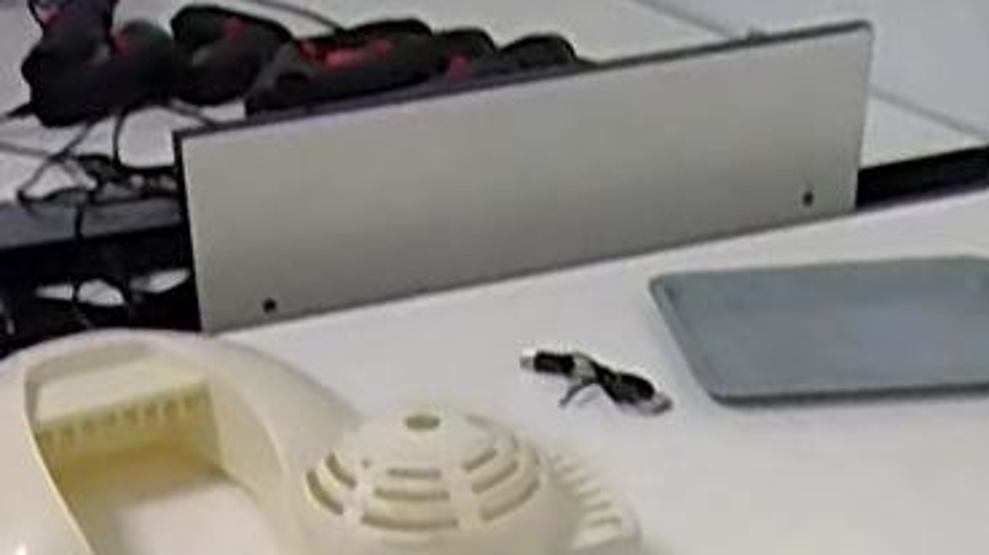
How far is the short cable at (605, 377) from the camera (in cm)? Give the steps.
Opposite edges: (520, 356), (671, 407)
Real span ≈ 6.9 cm
Apparent span = √((671 − 520)² + (407 − 356)²) = 159 px
Focal length ≈ 1580 px
Distance = focal length × real span ÷ apparent span = 1580 × 6.9 ÷ 159 = 68.6 cm
